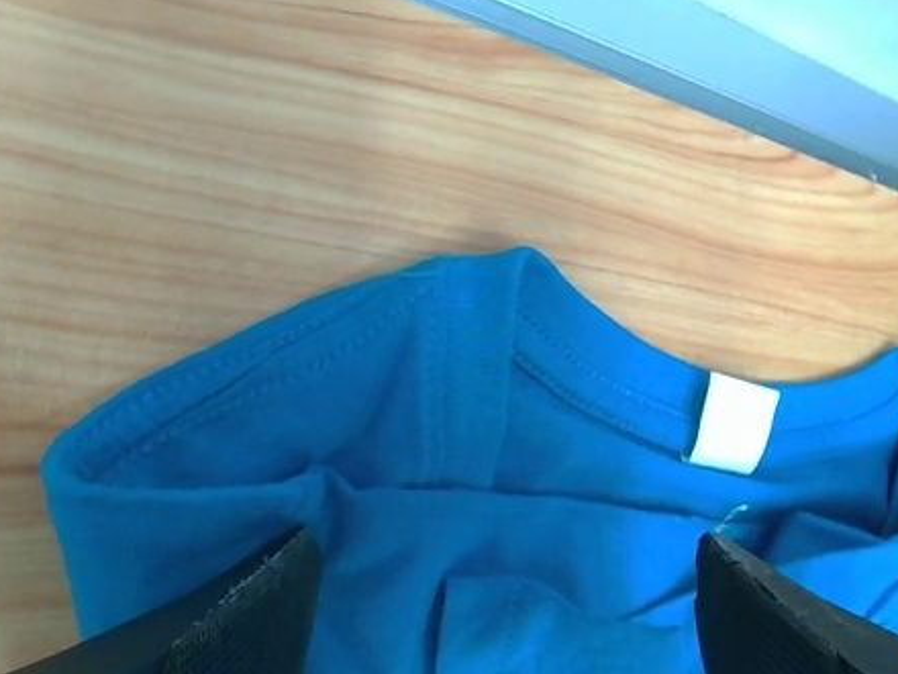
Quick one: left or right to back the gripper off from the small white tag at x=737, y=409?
Left
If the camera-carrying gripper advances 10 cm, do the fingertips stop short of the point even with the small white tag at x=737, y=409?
No
